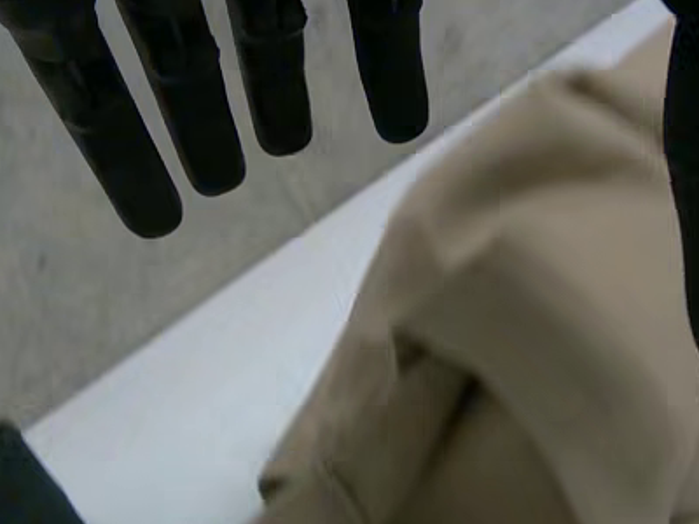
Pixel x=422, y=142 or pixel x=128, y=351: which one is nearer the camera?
pixel x=128, y=351
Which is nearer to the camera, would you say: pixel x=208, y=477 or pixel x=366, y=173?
pixel x=208, y=477
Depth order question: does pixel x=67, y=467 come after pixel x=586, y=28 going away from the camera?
no
